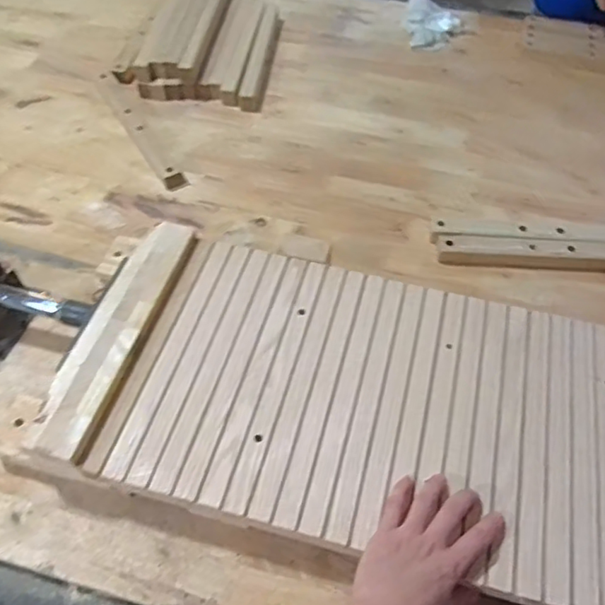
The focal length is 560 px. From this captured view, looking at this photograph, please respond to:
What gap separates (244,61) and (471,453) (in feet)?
2.541

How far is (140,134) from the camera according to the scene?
0.907m

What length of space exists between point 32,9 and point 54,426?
3.287 ft

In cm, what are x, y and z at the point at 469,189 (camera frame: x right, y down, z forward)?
(26.1, -17.6, 86.9)

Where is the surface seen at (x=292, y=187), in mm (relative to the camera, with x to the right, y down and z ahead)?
(-15, -180, 880)

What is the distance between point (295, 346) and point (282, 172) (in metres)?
0.373

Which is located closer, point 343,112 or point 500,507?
point 500,507

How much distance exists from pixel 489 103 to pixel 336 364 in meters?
0.651

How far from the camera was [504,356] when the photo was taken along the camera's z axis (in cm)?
62.0

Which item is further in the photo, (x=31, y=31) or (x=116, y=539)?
(x=31, y=31)

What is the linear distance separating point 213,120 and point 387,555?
767 millimetres

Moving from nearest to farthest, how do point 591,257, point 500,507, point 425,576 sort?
point 425,576, point 500,507, point 591,257

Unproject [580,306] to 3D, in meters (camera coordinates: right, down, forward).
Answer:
(0.384, 0.005, 0.762)

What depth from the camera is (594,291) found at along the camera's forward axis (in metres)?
0.762

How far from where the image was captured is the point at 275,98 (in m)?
1.012

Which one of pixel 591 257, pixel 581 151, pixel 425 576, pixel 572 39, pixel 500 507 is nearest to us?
pixel 425 576

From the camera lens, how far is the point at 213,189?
2.888ft

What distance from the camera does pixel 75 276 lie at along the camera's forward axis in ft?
2.546

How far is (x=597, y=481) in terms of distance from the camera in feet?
1.788

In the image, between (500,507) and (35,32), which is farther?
(35,32)

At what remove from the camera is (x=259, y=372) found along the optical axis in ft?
2.022

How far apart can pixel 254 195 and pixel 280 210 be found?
0.178ft

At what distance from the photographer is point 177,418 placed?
1.904ft
